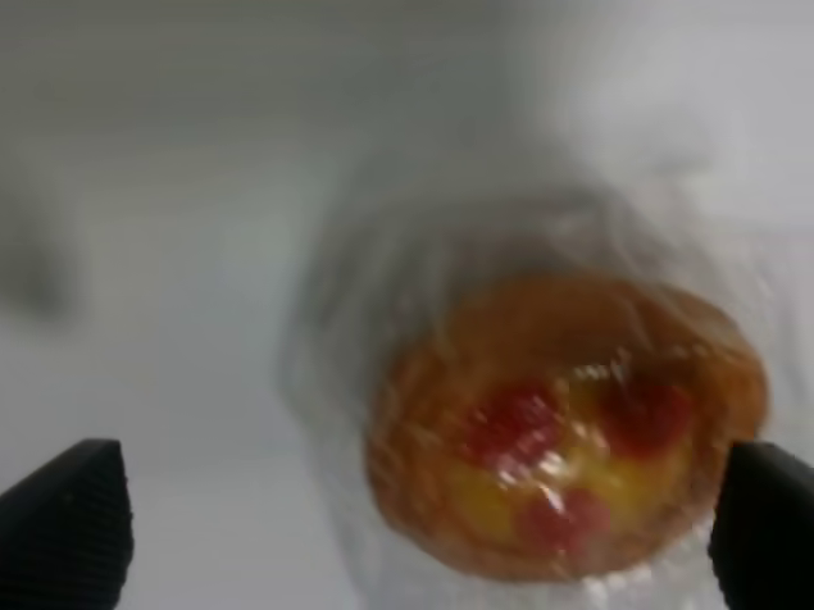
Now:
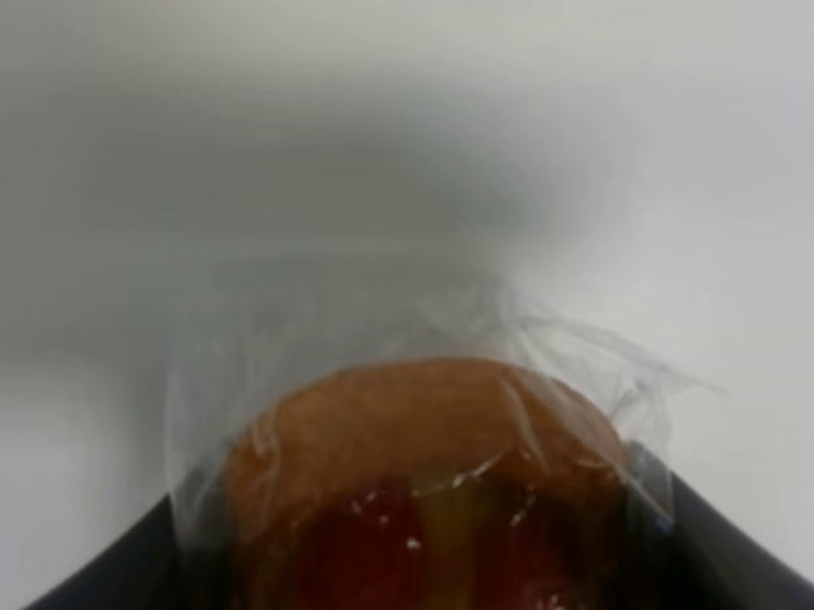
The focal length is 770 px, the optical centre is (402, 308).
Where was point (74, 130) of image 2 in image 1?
[289, 139]
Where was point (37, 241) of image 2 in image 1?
[244, 243]
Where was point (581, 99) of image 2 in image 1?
[805, 112]
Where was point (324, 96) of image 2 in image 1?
[545, 108]
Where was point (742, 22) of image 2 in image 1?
out of view
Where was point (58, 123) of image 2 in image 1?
[273, 133]
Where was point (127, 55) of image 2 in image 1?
[350, 66]
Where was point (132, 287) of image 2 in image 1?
[331, 285]
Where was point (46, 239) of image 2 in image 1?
[253, 240]
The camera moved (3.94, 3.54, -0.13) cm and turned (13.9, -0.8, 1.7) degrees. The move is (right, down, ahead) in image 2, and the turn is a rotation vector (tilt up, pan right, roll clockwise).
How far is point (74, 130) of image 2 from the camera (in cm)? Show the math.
In image 1: (289, 139)
Lens distortion: small
Corrected for the turn = (289, 139) rotated by (-13.9, 0.8, -1.7) degrees = (300, 332)
Disparity in x = 300 − 74 = 226 px
Pixels from centre = 300 − 402 = -102 px
Depth = (focal length × move right − pixels from centre × move ahead) / disparity = (770 × 3.94 − (-102) × (-0.13)) / 226 = (3033.8 − 13.26) / 226 = 3020.54 / 226 = 13.4 cm
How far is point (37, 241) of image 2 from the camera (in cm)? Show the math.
In image 1: (244, 243)
Lens distortion: small
Corrected for the turn = (244, 243) rotated by (-13.9, 0.8, -1.7) degrees = (255, 436)
Disparity in x = 255 − 37 = 218 px
Pixels from centre = 255 − 402 = -147 px
Depth = (focal length × move right − pixels from centre × move ahead) / disparity = (770 × 3.94 − (-147) × (-0.13)) / 218 = (3033.8 − 19.11) / 218 = 3014.69 / 218 = 13.8 cm
